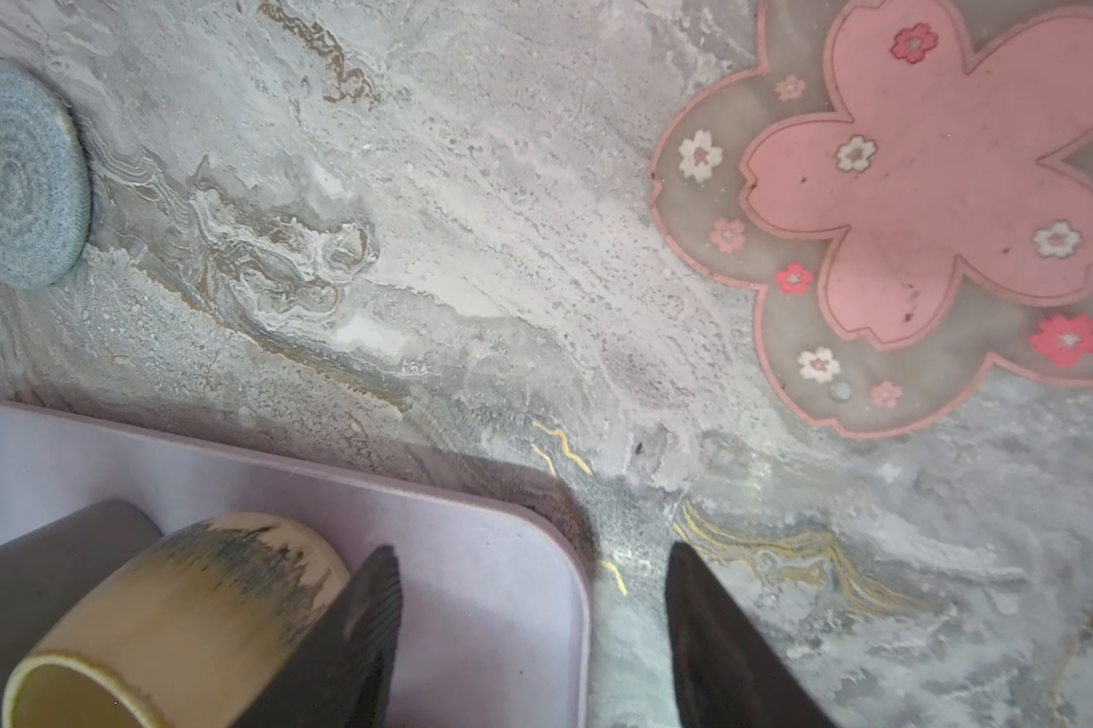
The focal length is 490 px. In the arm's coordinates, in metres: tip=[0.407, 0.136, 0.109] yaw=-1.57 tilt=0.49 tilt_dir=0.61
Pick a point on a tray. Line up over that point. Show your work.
Tray: at (493, 638)
Where the gripper would land: (597, 416)
Offset right in the image: about -0.044 m
Offset up in the image: about -0.093 m
Image right, in the arm's axes = (cos(yaw), sin(yaw)) = (cos(-1.57), sin(-1.57)) = (0.001, -1.000)
Image up, in the arm's axes = (-sin(yaw), cos(yaw)) = (1.000, 0.001)
Move = offset right * image right + offset up * image up = -0.044 * (0.001, -1.000) + (-0.093) * (1.000, 0.001) = (-0.093, 0.044) m
Goal = tip + move = (0.407, 0.136) + (-0.093, 0.044) = (0.314, 0.180) m
Length of the move = sqrt((-0.093)^2 + 0.044^2) = 0.103 m
Already lined up (within 0.02 m)? 0.103 >= 0.02, so no
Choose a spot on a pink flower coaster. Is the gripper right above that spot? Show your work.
Pink flower coaster: at (949, 156)
Where the gripper would land: (597, 416)
Offset right in the image: about 0.104 m
Offset up in the image: about 0.083 m
Image right, in the arm's axes = (cos(yaw), sin(yaw)) = (cos(-1.57), sin(-1.57)) = (0.001, -1.000)
Image up, in the arm's axes = (-sin(yaw), cos(yaw)) = (1.000, 0.001)
Move = offset right * image right + offset up * image up = 0.104 * (0.001, -1.000) + 0.083 * (1.000, 0.001) = (0.083, -0.104) m
Goal = tip + move = (0.407, 0.136) + (0.083, -0.104) = (0.490, 0.032) m
Length of the move = sqrt(0.083^2 + (-0.104)^2) = 0.133 m
Lined up (within 0.02 m)? 0.133 >= 0.02, so no
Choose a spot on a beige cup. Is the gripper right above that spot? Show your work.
Beige cup: at (163, 654)
Where the gripper would land: (597, 416)
Offset right in the image: about -0.119 m
Offset up in the image: about -0.055 m
Image right, in the arm's axes = (cos(yaw), sin(yaw)) = (cos(-1.57), sin(-1.57)) = (0.001, -1.000)
Image up, in the arm's axes = (-sin(yaw), cos(yaw)) = (1.000, 0.001)
Move = offset right * image right + offset up * image up = -0.119 * (0.001, -1.000) + (-0.055) * (1.000, 0.001) = (-0.055, 0.119) m
Goal = tip + move = (0.407, 0.136) + (-0.055, 0.119) = (0.352, 0.255) m
Length of the move = sqrt((-0.055)^2 + 0.119^2) = 0.131 m
Lined up (within 0.02 m)? 0.131 >= 0.02, so no
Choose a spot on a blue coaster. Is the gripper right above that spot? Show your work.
Blue coaster: at (17, 165)
Where the gripper would land: (597, 416)
Offset right in the image: about -0.305 m
Offset up in the image: about 0.101 m
Image right, in the arm's axes = (cos(yaw), sin(yaw)) = (cos(-1.57), sin(-1.57)) = (0.001, -1.000)
Image up, in the arm's axes = (-sin(yaw), cos(yaw)) = (1.000, 0.001)
Move = offset right * image right + offset up * image up = -0.305 * (0.001, -1.000) + 0.101 * (1.000, 0.001) = (0.101, 0.305) m
Goal = tip + move = (0.407, 0.136) + (0.101, 0.305) = (0.508, 0.441) m
Length of the move = sqrt(0.101^2 + 0.305^2) = 0.321 m
Lined up (within 0.02 m)? 0.321 >= 0.02, so no
